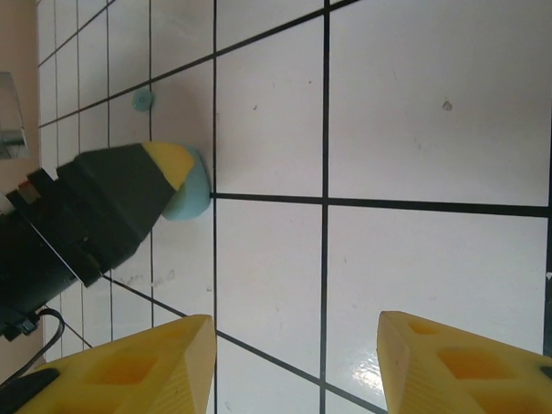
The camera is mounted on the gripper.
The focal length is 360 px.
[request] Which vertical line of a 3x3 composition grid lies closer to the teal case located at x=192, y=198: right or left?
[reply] left
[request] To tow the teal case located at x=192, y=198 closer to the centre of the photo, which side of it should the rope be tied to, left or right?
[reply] right
